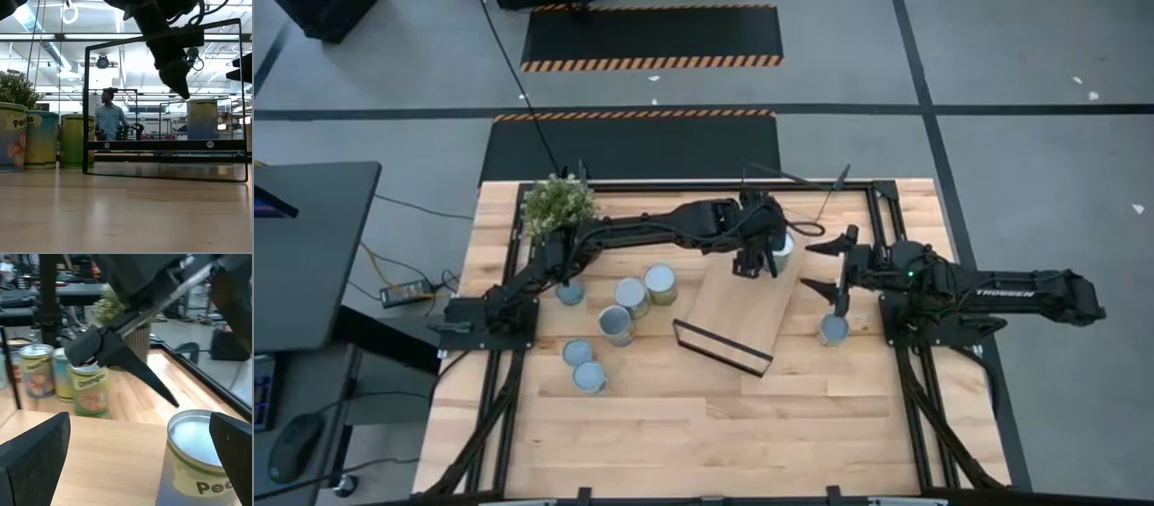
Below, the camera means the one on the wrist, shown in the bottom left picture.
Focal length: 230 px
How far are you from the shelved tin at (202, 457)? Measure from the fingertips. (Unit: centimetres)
Around 7.2 cm.

